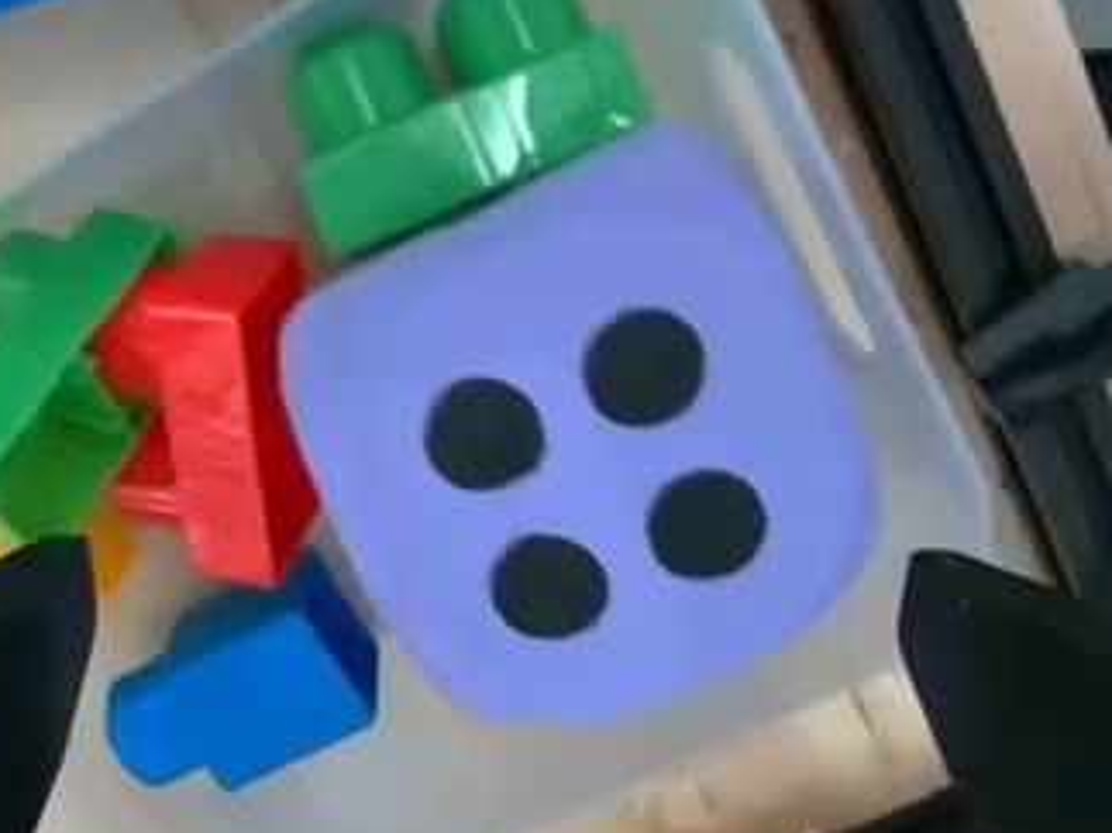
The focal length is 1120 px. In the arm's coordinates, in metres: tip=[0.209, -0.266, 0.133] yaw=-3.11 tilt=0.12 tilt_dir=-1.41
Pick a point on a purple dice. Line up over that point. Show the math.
Purple dice: at (569, 390)
Going straight down, the gripper lands at: (476, 431)
Gap right in the picture ≈ 0.013 m
Gap up in the picture ≈ 0.006 m
Picture right, in the arm's axes = (cos(yaw), sin(yaw)) = (cos(-3.11), sin(-3.11)) = (-1.000, -0.032)
Picture up, in the arm's axes = (-sin(yaw), cos(yaw)) = (0.032, -1.000)
Move = gap right × picture right + gap up × picture up = 0.013 × (-1.000, -0.032) + 0.006 × (0.032, -1.000) = (-0.013, -0.006) m
Goal = tip + move = (0.209, -0.266) + (-0.013, -0.006) = (0.196, -0.272) m
Distance to move = √((-0.013)² + (-0.006)²) = 0.014 m
Already lined up (within 0.02 m)? 0.014 < 0.02, so yes
